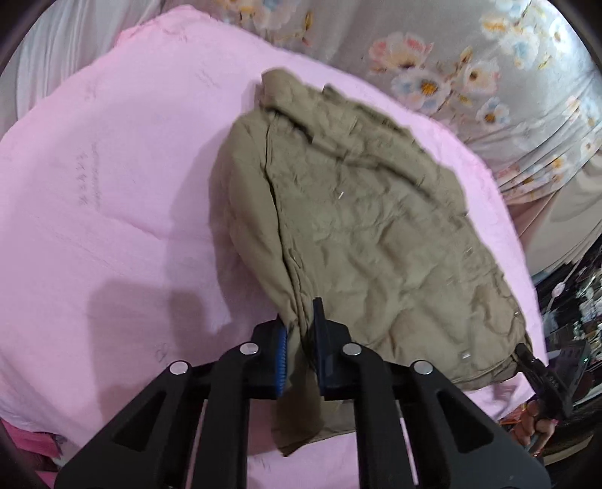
Pixel (455,124): how much farther than pixel (243,225)? (in m) Reply in plain English. Answer: The extra depth of pixel (455,124) over pixel (243,225) is 0.529 meters.
How far off is pixel (483,215) from whoever took this picture? (in m) Reply in plain English. Answer: The photo places pixel (483,215) at a depth of 0.597 meters.
What distance is pixel (387,215) from the camera at? (in m) Reply in plain English. Answer: The photo places pixel (387,215) at a depth of 0.263 meters.
How far into the scene is pixel (272,124), counting from the camera? (in m) Reply in plain English. Answer: From the viewpoint of this photo, pixel (272,124) is 0.268 meters away.
ok so pixel (202,321) and pixel (415,83), which one is further away from the camera in this shot
Reply in plain English. Answer: Looking at pixel (202,321) and pixel (415,83), the one further back is pixel (415,83).
